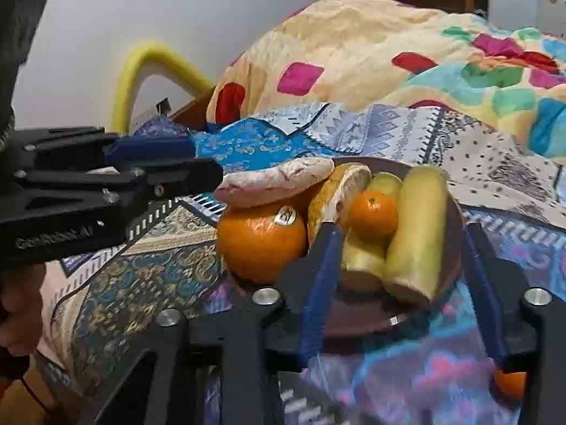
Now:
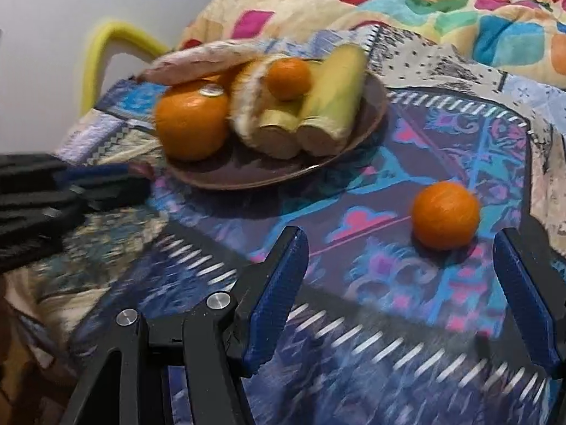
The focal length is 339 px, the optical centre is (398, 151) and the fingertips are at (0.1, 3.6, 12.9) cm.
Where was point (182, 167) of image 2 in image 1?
[250, 289]
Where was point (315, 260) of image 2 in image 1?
[403, 401]
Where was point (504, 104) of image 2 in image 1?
out of view
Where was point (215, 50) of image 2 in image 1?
[290, 176]
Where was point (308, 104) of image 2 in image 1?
[398, 251]
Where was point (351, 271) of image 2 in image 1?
[437, 414]
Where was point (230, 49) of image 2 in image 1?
[305, 173]
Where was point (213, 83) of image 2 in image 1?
[285, 206]
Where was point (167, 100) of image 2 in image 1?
[235, 225]
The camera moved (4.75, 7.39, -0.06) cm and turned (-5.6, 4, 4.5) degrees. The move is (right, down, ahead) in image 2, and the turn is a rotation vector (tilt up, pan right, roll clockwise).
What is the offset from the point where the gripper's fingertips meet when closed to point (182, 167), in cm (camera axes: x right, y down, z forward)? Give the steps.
Same point in image 1: (250, 289)
Lens distortion: too large to triangulate
Depth: about 21.2 cm
Right of the camera: about -15.9 cm
Down from the camera: about 1.2 cm
From the fingertips = (right, down, depth) - fingertips = (-15.9, 1.2, 21.2) - (0.1, 3.6, 12.9) = (-16.0, -2.4, 8.3) cm
Is that point where the fingertips would close? no
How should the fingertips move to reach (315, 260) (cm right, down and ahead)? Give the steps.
Same point in image 1: (403, 401)
Lens distortion: too large to triangulate
Depth: about 17.5 cm
Right of the camera: about -4.6 cm
Down from the camera: about 6.0 cm
From the fingertips = (right, down, depth) - fingertips = (-4.6, 6.0, 17.5) - (0.1, 3.6, 12.9) = (-4.7, 2.4, 4.6) cm
Is that point where the fingertips would close? no
